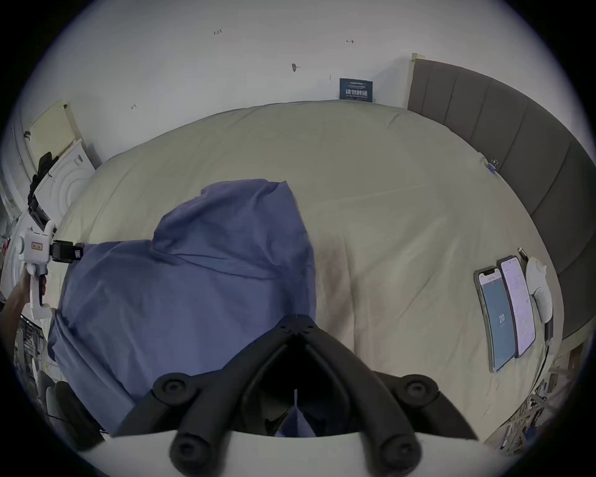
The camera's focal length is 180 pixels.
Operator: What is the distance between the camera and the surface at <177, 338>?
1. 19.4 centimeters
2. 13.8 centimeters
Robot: 2.
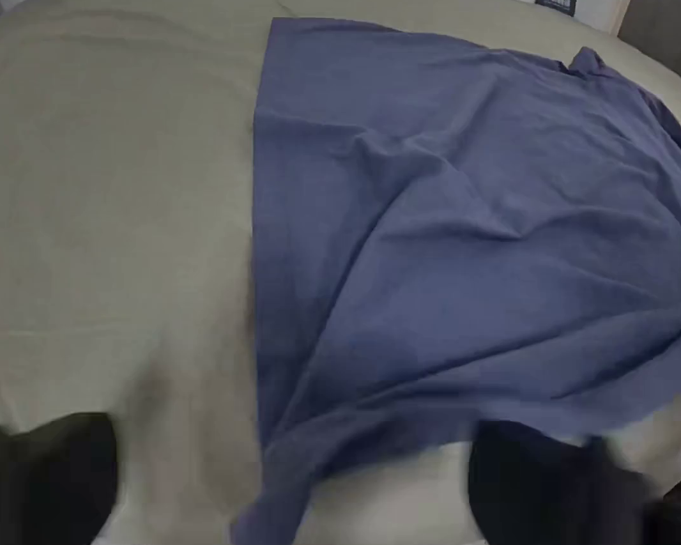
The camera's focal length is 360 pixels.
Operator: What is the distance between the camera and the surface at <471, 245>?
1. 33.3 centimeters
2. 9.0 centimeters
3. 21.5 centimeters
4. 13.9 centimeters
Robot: 3.
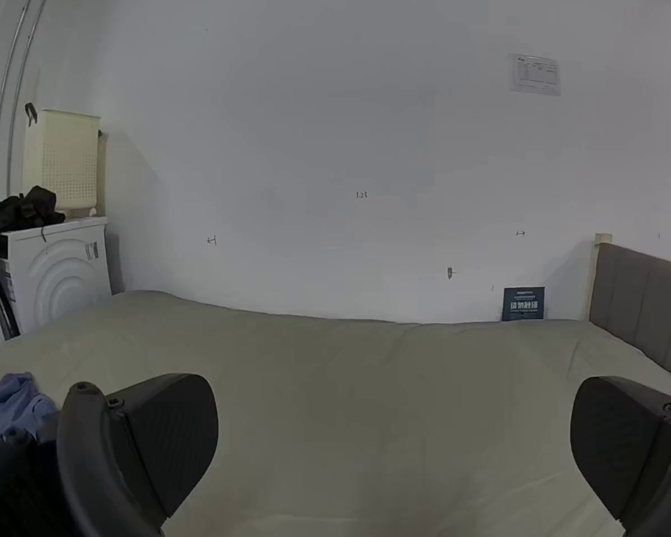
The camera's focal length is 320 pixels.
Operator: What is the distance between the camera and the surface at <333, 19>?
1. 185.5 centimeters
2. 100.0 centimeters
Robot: 2.
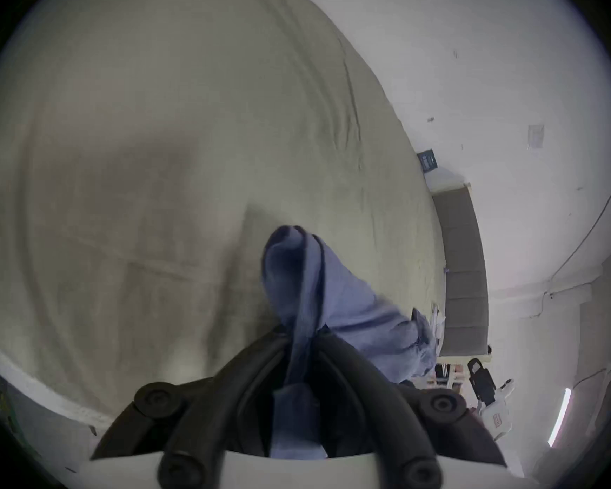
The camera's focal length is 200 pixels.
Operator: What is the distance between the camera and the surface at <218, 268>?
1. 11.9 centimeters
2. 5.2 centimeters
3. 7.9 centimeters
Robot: 1.
